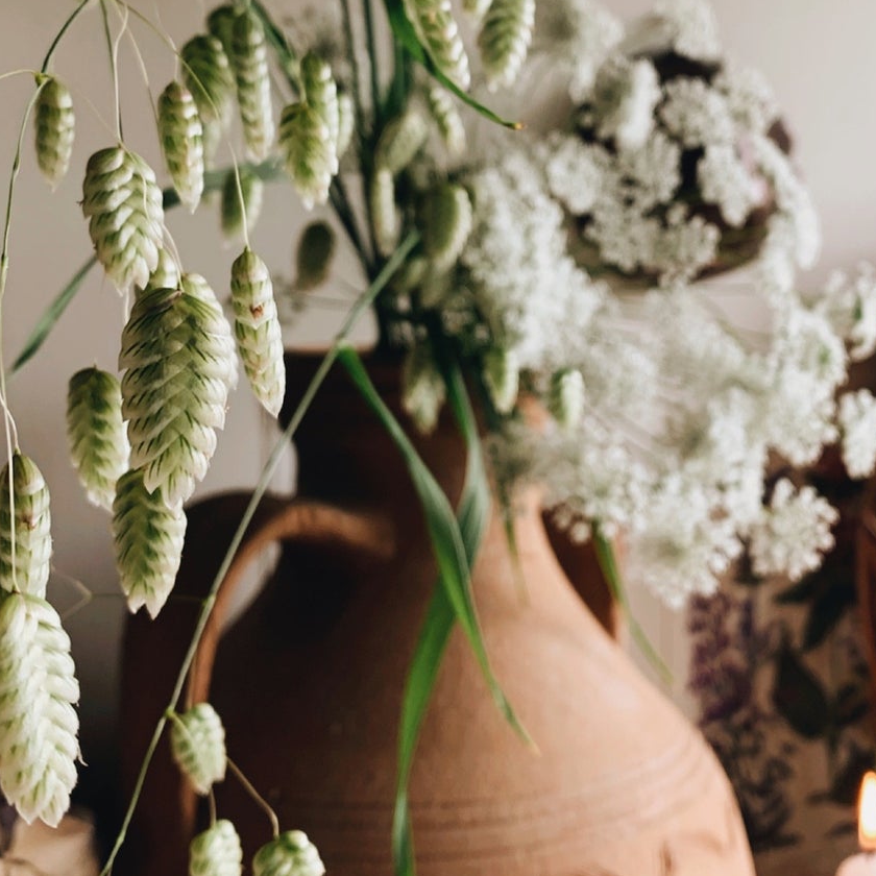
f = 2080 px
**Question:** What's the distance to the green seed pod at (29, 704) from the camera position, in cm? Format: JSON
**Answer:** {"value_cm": 23.7}

